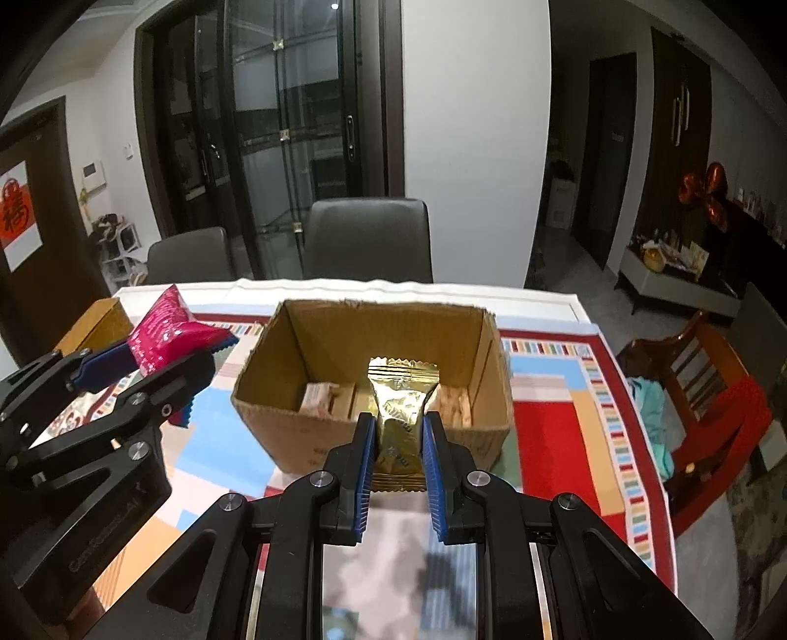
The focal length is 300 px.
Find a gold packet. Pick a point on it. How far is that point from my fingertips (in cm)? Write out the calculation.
Where the fingertips would meet: pixel (400, 422), depth ≈ 12.9 cm
Gold packet: pixel (403, 385), depth ≈ 12.0 cm
Ahead = object depth - fingertip depth = 12.0 - 12.9 = -0.9 cm
Right of the fingertips ≈ 0.1 cm
Down from the fingertips ≈ -1.8 cm
Straight-line distance = sqrt(ahead^2 + right^2 + down^2) = sqrt((-0.9)^2 + 0.1^2 + (-1.8)^2) = 2.0 cm
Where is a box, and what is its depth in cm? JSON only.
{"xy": [313, 340], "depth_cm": 35.9}
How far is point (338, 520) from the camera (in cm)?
6.3
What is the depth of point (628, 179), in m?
1.65
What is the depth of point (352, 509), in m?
0.07
